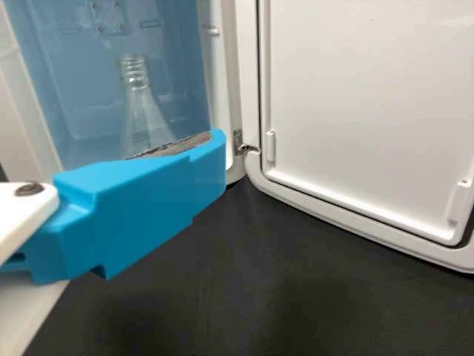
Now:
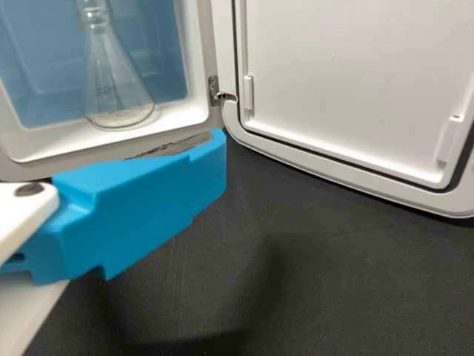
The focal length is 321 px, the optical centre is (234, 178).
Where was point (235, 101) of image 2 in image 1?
[257, 152]
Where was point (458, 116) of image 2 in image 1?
[466, 181]
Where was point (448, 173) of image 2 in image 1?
[459, 231]
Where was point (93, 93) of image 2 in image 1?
[129, 142]
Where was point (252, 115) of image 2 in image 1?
[274, 165]
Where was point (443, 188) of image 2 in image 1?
[454, 244]
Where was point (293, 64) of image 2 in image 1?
[313, 125]
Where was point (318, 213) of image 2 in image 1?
[338, 262]
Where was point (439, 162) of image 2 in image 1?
[450, 221]
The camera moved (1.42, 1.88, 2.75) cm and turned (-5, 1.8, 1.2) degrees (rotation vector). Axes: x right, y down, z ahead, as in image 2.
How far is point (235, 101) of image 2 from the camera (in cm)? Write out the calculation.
Same point in image 1: (257, 152)
Lens distortion: small
Corrected for the turn = (257, 152) rotated by (5, -1.8, -1.2) degrees = (246, 123)
Parallax in y = 123 - 101 = 22 px
Pixels from centre = 123 - 178 = -55 px
Depth = (focal length * move down - pixels from centre * move ahead) / parallax = (321 * 1.88 - (-55) * 2.75) / 22 = (603.48 - (-151.25)) / 22 = 754.73 / 22 = 34.3 cm
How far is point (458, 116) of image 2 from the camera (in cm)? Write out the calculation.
Same point in image 1: (466, 181)
Lens distortion: small
Corrected for the turn = (466, 181) rotated by (5, -1.8, -1.2) degrees = (452, 149)
Parallax in y = 149 - 116 = 33 px
Pixels from centre = 149 - 178 = -29 px
Depth = (focal length * move down - pixels from centre * move ahead) / parallax = (321 * 1.88 - (-29) * 2.75) / 33 = (603.48 - (-79.75)) / 33 = 683.23 / 33 = 20.7 cm
